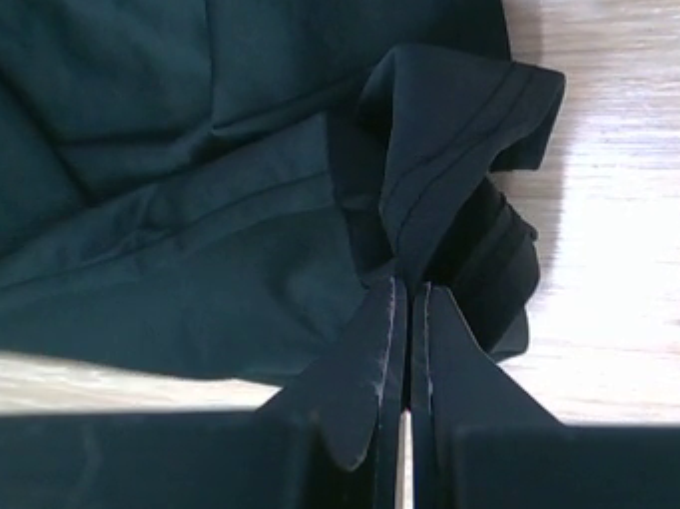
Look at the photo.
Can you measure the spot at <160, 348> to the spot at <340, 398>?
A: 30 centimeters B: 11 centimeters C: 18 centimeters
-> A: 30 centimeters
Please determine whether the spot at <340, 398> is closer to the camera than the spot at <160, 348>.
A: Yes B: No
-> A: Yes
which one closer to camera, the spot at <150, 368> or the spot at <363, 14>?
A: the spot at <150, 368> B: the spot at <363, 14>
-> B: the spot at <363, 14>
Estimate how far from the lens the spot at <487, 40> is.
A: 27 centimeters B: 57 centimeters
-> A: 27 centimeters
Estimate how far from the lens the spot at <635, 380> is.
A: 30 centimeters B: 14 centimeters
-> A: 30 centimeters
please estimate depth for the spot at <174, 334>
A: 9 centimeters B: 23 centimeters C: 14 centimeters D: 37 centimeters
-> D: 37 centimeters
